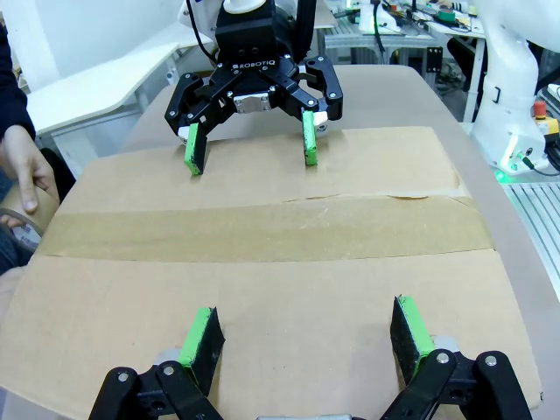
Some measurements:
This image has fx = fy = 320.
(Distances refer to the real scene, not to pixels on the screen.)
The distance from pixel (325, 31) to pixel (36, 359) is 169 cm.
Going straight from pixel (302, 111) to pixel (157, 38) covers 202 cm.
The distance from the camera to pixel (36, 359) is 14 cm.
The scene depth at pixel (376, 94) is 54 cm.
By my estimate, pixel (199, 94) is 27 cm from the camera.
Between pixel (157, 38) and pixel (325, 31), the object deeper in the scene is pixel (157, 38).
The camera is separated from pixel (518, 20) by 36 cm.
